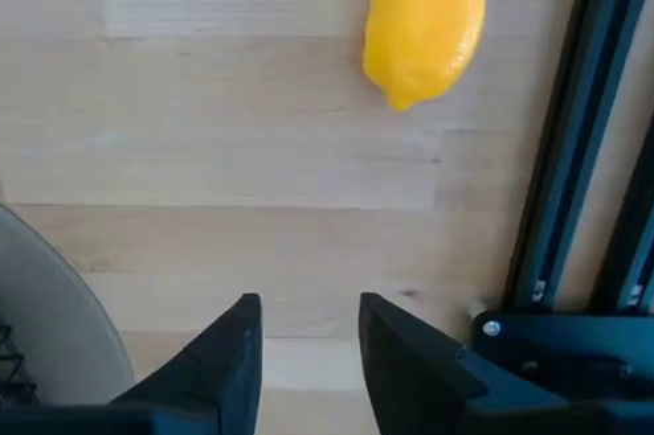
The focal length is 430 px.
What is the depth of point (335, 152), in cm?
23.6
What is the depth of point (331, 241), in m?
0.257
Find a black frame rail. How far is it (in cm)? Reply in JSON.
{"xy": [603, 21], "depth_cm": 19.7}
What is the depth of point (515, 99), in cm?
21.7
